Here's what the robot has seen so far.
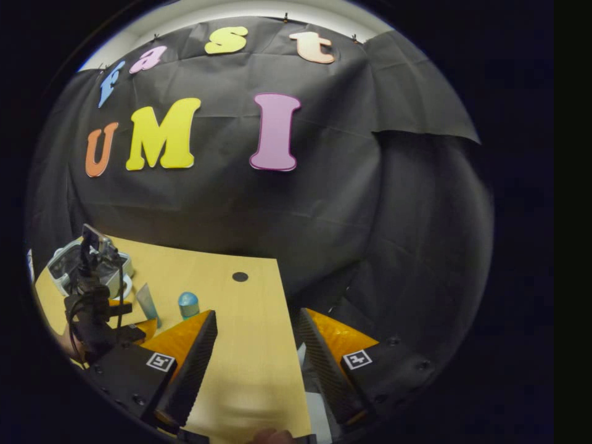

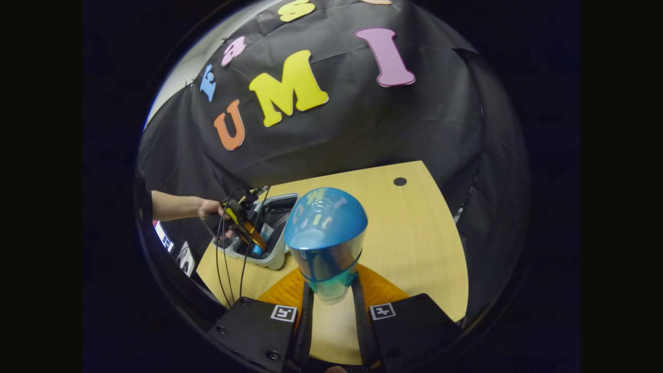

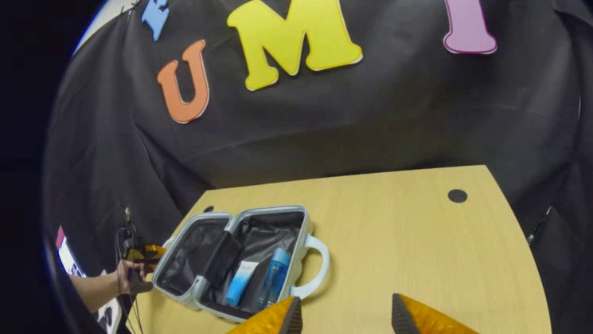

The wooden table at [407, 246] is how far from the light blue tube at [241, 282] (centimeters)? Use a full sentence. Between the light blue tube at [241, 282] and the wooden table at [407, 246], the distance is 38cm.
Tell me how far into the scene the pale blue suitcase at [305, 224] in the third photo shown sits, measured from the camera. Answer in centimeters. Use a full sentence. The pale blue suitcase at [305, 224] in the third photo shown sits 58cm from the camera.
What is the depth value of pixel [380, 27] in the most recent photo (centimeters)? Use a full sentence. Pixel [380, 27] in the most recent photo sits 57cm from the camera.
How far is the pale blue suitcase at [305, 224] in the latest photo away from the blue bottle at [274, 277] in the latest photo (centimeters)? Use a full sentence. The distance of the pale blue suitcase at [305, 224] in the latest photo from the blue bottle at [274, 277] in the latest photo is about 15cm.
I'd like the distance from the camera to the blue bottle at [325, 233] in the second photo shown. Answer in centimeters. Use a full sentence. Looking through the camera, the blue bottle at [325, 233] in the second photo shown is about 7cm away.
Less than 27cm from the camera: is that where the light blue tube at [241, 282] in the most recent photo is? Nope
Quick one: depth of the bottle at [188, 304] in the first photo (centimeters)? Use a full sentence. The bottle at [188, 304] in the first photo has a depth from the camera of 32cm.
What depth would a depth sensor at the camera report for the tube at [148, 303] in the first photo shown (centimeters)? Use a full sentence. The z-distance from the camera to the tube at [148, 303] in the first photo shown is 33cm.
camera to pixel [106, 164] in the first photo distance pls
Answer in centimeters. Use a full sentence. Pixel [106, 164] in the first photo has a depth from the camera of 56cm.
